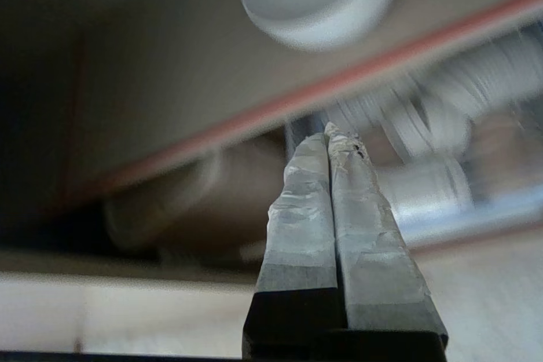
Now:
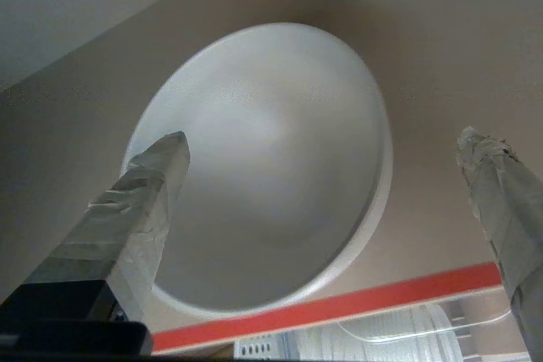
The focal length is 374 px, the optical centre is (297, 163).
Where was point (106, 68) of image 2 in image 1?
out of view
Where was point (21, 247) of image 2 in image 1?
[144, 97]
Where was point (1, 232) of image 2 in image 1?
[128, 92]
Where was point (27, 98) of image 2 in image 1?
[137, 5]
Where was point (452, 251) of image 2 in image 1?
[437, 25]
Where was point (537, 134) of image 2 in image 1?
out of view
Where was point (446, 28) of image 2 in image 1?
out of view
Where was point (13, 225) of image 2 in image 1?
[137, 86]
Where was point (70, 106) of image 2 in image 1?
[172, 3]
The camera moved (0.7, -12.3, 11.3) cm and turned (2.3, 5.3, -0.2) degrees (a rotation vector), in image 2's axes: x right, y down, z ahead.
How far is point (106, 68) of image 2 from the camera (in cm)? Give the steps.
Same point in image 1: out of view, so can't triangulate
Estimated depth ≈ 31.1 cm
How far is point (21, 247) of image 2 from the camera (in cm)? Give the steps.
Same point in image 1: (144, 97)
Lens distortion: small
With the camera's turn undone = (144, 97) rotated by (-2.3, -5.3, 0.2) degrees = (103, 109)
Parallax in y = 109 - 247 = -138 px
Pixels from centre = 109 - 163 = -54 px
Depth = (focal length * move down - pixels from centre * move ahead) / parallax = (374 * (-12.3) - (-54) * 11.3) / (-138) = (-4600.2 - (-610.2)) / (-138) = -3990 / (-138) = 28.9 cm
